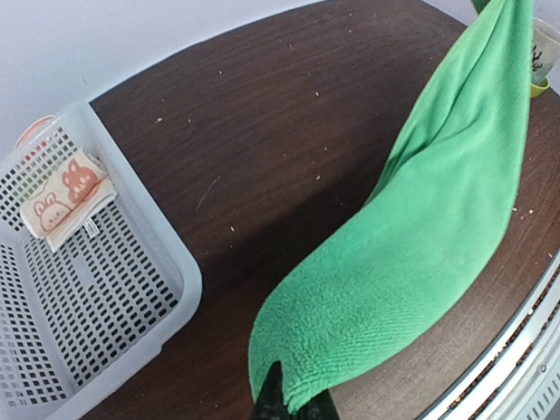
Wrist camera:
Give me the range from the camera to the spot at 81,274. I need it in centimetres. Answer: 32.6cm.
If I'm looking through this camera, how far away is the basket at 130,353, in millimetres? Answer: 190mm.
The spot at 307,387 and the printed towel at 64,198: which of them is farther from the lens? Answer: The printed towel at 64,198.
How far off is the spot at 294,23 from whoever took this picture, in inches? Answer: 22.3in.
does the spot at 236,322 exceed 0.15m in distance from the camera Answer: Yes.
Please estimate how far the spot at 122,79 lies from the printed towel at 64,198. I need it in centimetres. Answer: 32.2cm.
